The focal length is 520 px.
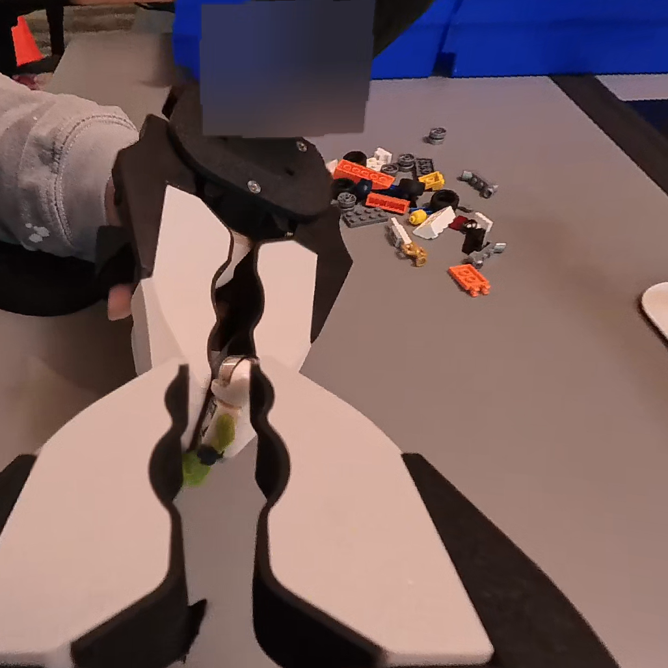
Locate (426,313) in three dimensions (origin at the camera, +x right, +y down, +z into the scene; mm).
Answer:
(55, -10, 368)

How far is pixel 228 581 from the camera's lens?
8.61 inches

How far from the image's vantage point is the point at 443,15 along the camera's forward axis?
0.61 meters

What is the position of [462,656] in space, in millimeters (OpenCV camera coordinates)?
(15, 39, 63)

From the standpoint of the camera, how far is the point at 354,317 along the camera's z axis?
1.172 feet

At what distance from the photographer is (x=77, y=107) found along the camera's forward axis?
300 millimetres

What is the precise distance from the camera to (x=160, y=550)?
0.07m

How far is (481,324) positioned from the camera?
0.36m

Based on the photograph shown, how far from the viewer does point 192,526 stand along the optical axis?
0.768ft

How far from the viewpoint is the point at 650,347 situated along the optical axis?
36.7 centimetres

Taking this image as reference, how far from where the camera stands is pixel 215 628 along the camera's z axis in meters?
0.20

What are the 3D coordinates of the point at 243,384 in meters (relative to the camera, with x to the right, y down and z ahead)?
(-0.027, 0.015, 0.148)

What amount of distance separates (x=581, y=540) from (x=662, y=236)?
28.2 centimetres
